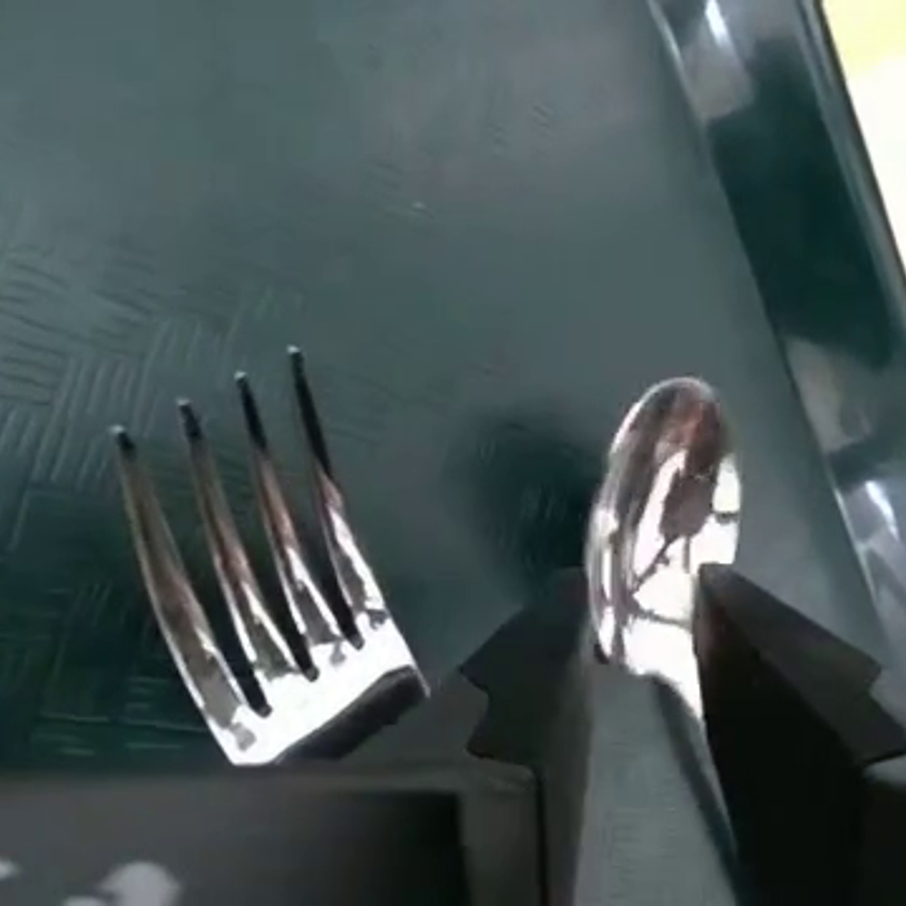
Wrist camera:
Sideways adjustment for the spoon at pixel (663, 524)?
Maybe 0.4 cm to the right.
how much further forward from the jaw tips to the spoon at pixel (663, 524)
1.4 cm from the fingertips.
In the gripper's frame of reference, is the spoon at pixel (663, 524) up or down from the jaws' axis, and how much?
Shift 0.5 cm up to line up.
